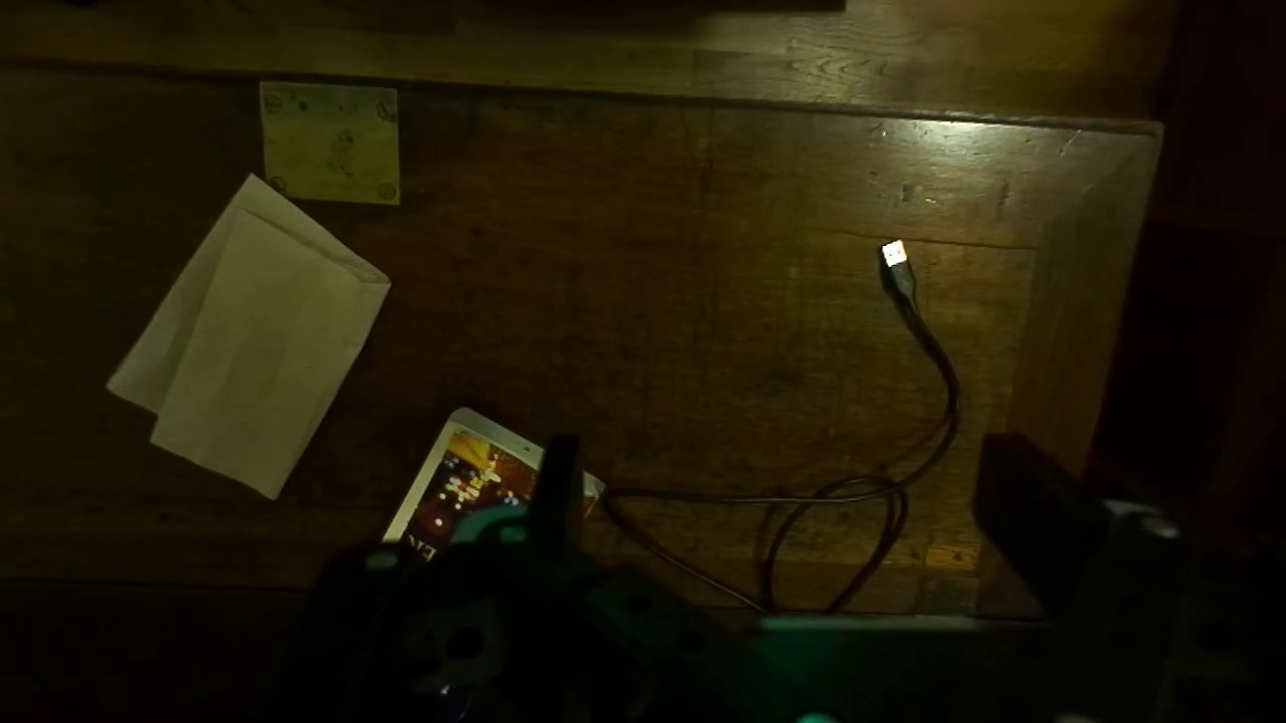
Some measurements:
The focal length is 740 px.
Prompt: Estimate how far from the lens the paper at [238, 359] is. [cm] No need to be exact. Use a full sentence.
Response: From the lens, the paper at [238, 359] is about 46 centimeters away.

Prompt: Determine whether the paper at [238, 359] is narrower than 6 centimeters. Return a boolean.
Response: False

